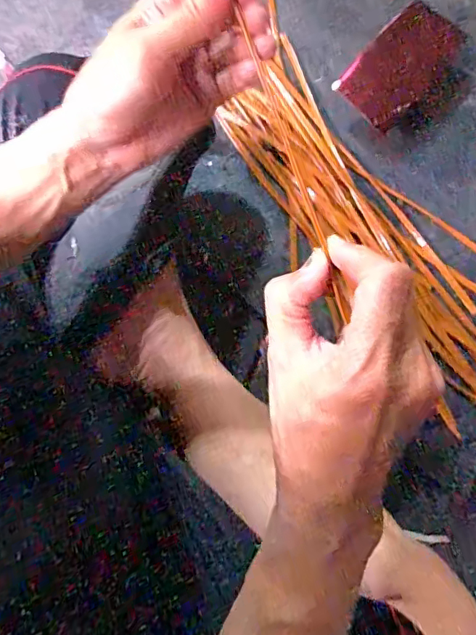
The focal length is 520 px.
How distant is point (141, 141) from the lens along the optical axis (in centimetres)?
28.7

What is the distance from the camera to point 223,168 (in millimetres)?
600

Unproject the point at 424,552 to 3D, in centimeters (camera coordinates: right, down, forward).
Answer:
(15.5, 18.4, 46.1)

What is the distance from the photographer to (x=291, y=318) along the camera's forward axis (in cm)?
25.7

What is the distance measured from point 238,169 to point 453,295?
0.288 m

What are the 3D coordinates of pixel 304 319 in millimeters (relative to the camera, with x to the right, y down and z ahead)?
(33, -2, 256)

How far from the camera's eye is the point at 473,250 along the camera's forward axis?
0.567 m

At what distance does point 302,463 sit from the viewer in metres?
0.254

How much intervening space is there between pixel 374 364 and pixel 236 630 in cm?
24.6

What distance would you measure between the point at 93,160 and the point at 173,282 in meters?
0.237

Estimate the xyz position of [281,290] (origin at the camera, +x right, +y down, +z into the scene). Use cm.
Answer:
(2.3, -1.6, 25.9)

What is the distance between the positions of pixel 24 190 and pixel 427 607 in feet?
1.346

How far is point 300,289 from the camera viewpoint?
10.07 inches

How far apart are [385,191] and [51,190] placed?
408 mm

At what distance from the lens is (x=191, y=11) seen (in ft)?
0.781

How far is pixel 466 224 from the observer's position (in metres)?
0.573

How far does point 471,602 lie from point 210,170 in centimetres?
47.4

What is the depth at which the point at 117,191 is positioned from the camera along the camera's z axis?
1.558 ft
